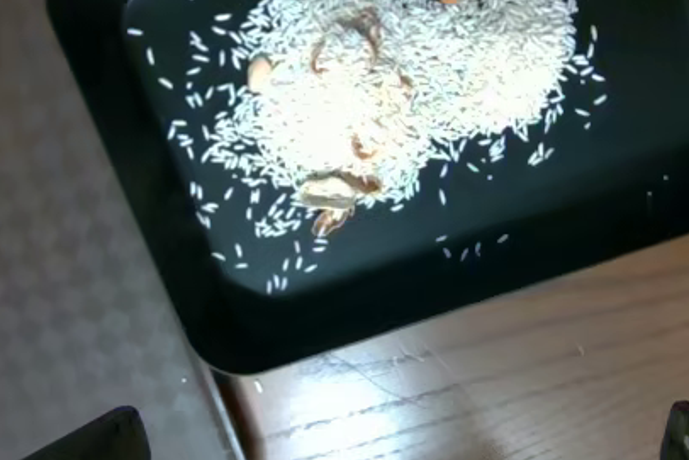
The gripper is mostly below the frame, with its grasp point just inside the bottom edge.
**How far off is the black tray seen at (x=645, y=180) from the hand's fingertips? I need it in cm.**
The fingertips are 21.8 cm from the black tray.

